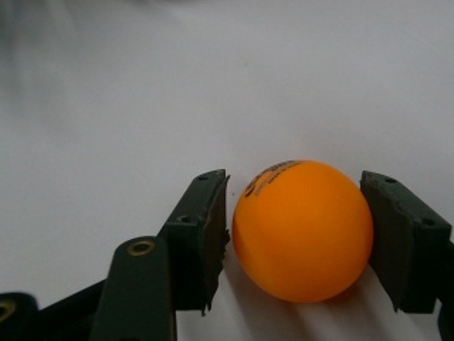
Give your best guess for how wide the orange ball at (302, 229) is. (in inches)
~1.3 in
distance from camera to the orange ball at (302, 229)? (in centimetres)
~6.3 cm
